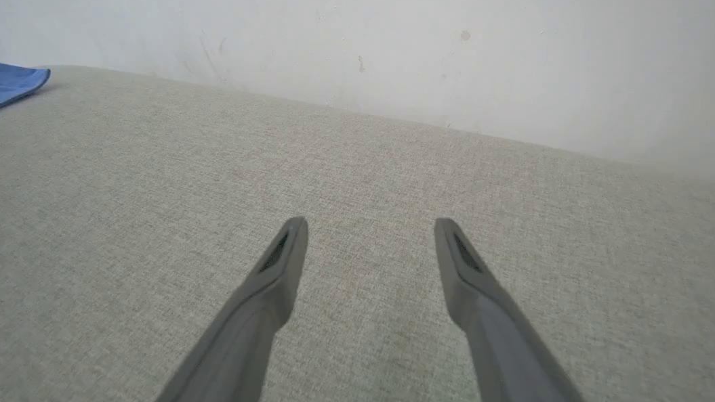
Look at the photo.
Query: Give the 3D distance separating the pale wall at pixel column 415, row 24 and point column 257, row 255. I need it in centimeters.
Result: 31.5
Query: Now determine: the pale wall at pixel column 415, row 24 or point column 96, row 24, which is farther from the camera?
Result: point column 96, row 24
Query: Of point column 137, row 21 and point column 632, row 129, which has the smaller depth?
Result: point column 632, row 129
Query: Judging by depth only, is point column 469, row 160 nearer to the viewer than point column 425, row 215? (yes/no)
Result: no
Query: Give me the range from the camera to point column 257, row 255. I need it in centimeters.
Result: 17.2
